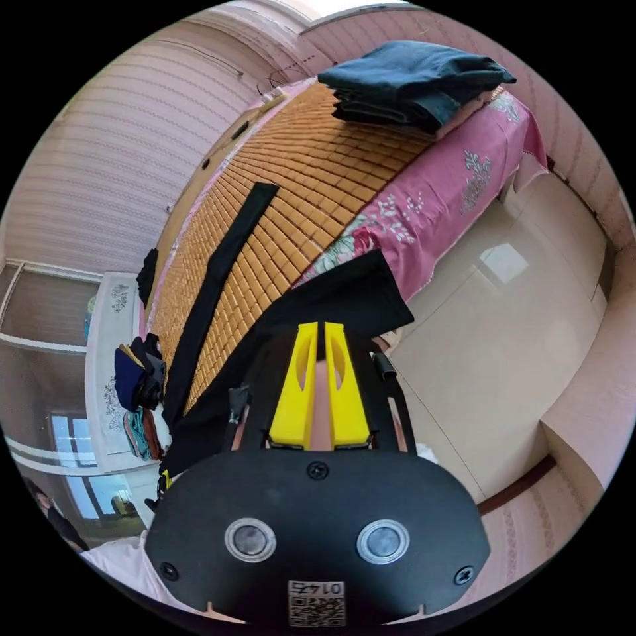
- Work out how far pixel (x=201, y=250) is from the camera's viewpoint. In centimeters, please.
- 56.5 centimeters
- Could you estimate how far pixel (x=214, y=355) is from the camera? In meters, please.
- 0.419 meters
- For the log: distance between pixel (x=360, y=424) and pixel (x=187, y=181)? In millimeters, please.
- 2203 millimeters
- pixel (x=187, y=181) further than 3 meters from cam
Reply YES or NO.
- NO
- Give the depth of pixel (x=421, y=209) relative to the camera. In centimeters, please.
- 22.0 centimeters
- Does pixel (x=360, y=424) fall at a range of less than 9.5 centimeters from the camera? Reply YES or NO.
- YES
